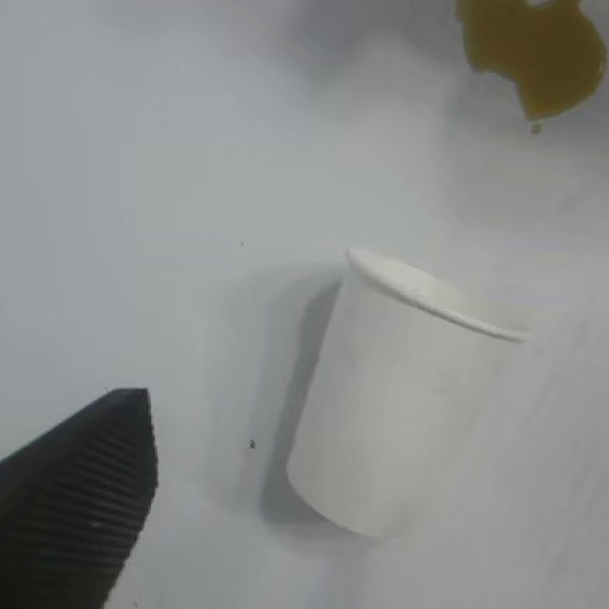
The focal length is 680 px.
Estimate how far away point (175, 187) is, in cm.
28.2
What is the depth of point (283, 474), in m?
0.28
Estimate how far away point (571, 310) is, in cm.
27.5
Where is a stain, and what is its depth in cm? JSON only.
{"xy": [546, 46], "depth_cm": 27.8}
